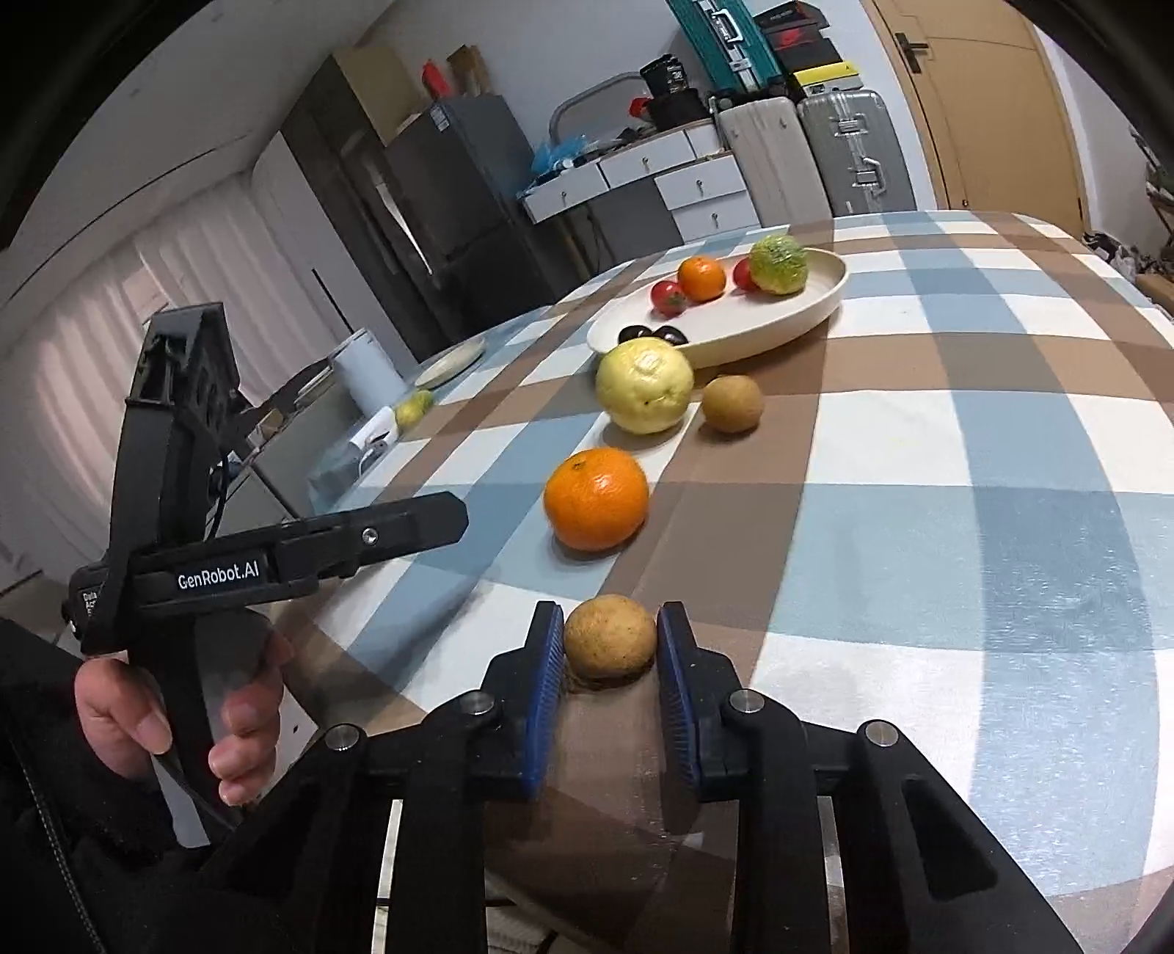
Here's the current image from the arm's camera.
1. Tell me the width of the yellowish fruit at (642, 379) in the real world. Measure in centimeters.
4.6 centimeters.
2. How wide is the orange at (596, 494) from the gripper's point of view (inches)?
1.6 inches.
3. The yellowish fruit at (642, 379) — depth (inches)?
7.8 inches.
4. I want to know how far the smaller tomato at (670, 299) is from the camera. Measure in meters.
0.336 meters.
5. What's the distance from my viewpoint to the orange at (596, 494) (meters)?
0.162 meters.
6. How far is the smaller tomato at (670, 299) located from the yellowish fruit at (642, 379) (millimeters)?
179 millimeters.
